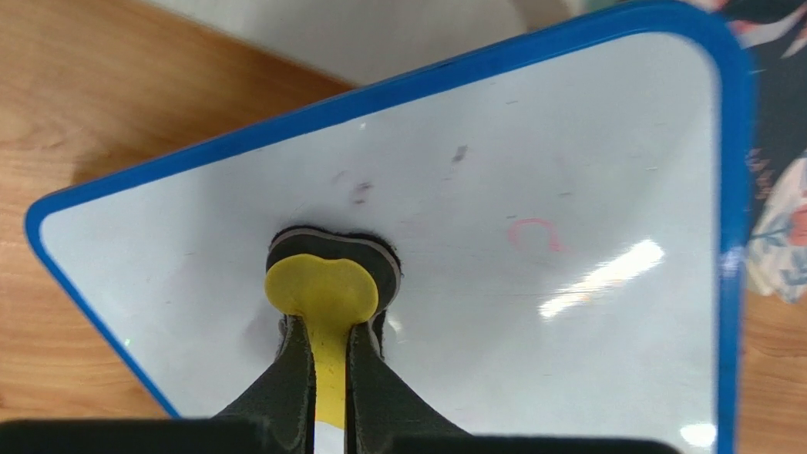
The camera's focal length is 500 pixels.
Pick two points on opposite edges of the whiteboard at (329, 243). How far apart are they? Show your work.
Actual span ≈ 22.2 cm
Opposite edges: (26, 226), (738, 266)
Span in the image = √((738 − 26)² + (266 − 226)²) = 713 px
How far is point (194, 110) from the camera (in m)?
0.214
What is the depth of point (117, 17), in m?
0.194
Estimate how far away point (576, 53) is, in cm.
11.4
